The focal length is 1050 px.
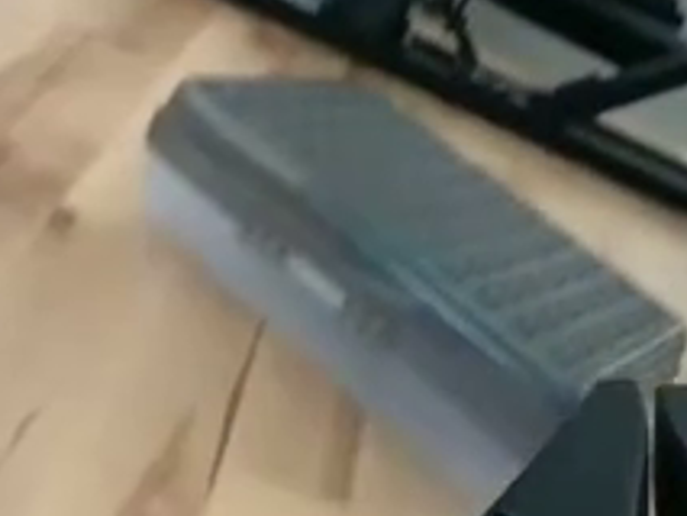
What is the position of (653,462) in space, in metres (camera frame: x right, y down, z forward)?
(0.027, 0.018, 0.088)

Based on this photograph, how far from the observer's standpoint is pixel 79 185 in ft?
1.235

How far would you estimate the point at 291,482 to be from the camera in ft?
0.999

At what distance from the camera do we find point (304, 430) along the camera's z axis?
1.055ft

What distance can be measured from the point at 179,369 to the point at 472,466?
0.307 feet

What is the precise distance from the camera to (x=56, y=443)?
0.286 meters

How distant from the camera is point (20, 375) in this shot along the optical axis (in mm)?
300

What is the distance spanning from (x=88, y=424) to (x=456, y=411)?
10.7 centimetres

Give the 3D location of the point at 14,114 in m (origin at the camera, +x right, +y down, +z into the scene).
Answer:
(-0.112, -0.051, 0.396)

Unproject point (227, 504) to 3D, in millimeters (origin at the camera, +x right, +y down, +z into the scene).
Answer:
(-29, 66, 289)

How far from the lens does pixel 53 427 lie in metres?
0.289

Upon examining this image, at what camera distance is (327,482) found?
309 millimetres

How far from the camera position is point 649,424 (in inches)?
3.62

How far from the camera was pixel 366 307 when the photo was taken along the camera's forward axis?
0.339 metres
